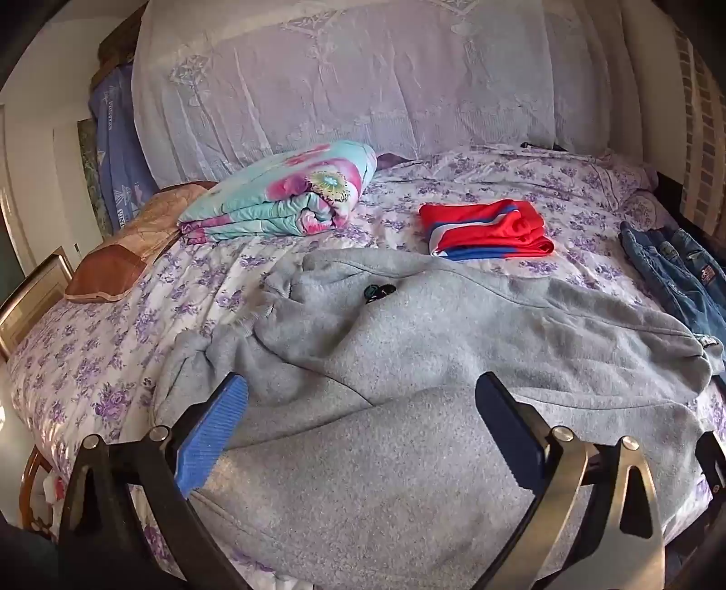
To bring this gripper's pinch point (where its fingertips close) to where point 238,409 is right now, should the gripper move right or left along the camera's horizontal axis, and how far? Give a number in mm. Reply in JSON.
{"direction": "left", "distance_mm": 49}

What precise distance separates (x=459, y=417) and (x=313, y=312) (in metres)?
0.18

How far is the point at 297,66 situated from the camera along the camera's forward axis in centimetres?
61.6

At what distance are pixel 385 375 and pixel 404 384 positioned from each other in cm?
1.8

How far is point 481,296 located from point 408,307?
3.82 inches

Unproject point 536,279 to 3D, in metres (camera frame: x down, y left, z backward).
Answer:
(-0.024, -0.227, -0.310)

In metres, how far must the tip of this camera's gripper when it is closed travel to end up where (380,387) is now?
0.09

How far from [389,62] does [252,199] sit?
1.907ft

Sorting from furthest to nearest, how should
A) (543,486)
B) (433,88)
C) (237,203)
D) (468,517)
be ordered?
1. (433,88)
2. (237,203)
3. (468,517)
4. (543,486)

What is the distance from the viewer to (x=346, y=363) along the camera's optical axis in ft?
0.72

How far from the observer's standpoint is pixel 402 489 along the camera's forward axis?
151mm

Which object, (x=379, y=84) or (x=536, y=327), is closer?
(x=536, y=327)

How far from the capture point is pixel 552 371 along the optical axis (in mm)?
213

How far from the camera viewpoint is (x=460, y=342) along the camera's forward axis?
0.27m

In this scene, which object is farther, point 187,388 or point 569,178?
point 569,178

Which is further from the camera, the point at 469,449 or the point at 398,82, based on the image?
the point at 398,82

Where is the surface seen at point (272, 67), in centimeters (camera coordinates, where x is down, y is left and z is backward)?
(-71.7, 27.6, -61.4)

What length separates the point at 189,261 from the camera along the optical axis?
0.51 metres

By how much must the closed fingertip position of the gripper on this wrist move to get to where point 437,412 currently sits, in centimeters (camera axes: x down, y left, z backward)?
(4.1, -5.0, -3.9)

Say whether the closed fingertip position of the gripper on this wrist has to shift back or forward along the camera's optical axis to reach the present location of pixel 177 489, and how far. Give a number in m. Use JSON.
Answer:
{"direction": "back", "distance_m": 0.087}

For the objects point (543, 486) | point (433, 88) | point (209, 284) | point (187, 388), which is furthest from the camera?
point (433, 88)

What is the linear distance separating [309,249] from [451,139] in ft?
1.93

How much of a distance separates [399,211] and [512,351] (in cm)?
41.7

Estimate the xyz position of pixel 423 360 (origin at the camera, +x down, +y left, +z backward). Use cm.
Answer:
(5.3, -5.4, -23.4)

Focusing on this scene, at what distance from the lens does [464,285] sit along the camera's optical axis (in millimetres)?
304

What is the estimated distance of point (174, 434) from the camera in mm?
63

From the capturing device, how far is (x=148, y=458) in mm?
51
